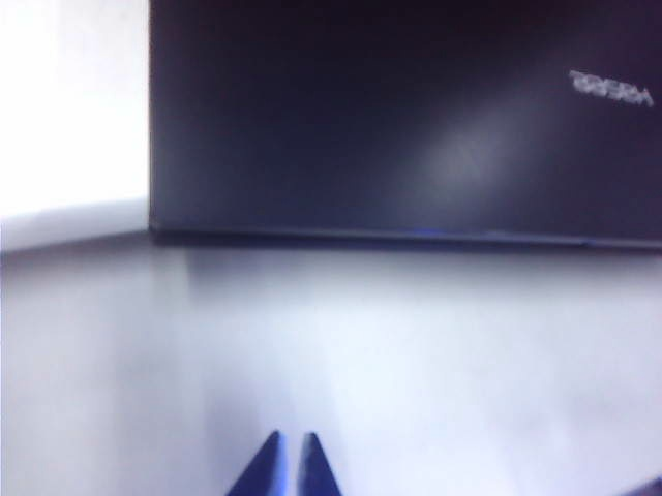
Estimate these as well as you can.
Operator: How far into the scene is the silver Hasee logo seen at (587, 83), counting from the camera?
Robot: approximately 0.200 meters
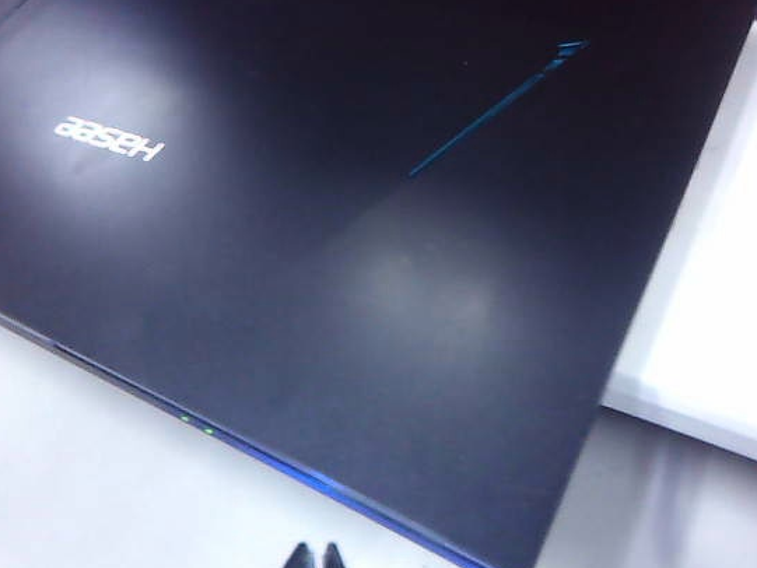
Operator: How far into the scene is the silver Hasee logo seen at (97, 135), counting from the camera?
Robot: approximately 0.226 meters
